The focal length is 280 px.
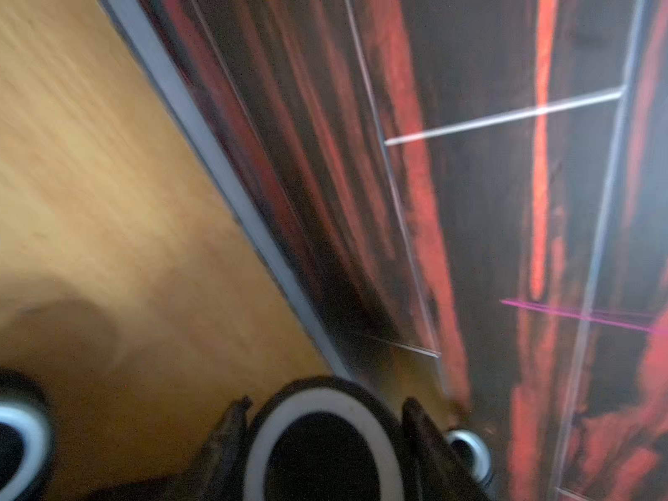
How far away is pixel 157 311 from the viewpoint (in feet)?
0.693

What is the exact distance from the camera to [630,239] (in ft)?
0.547

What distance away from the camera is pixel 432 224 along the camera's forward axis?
0.214m

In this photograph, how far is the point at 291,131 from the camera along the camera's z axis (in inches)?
8.57

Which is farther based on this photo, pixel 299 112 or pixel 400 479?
pixel 299 112

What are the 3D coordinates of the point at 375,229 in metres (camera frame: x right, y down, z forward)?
(0.034, -0.017, 0.239)

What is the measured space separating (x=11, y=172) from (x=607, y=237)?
0.334 metres

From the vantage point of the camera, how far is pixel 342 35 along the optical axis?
16.1cm

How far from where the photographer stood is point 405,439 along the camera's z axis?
8.4 centimetres

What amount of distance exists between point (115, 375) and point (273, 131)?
8.18 inches

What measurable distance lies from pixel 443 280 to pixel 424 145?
109mm

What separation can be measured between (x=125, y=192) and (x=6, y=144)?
0.060 metres

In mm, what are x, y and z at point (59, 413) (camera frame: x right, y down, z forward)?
(-174, 96, 162)

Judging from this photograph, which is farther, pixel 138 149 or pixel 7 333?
pixel 138 149

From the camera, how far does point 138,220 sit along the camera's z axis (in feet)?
0.644

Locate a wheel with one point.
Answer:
(268, 439)

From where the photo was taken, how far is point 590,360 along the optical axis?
0.227m

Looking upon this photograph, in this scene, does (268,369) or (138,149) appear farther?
(268,369)
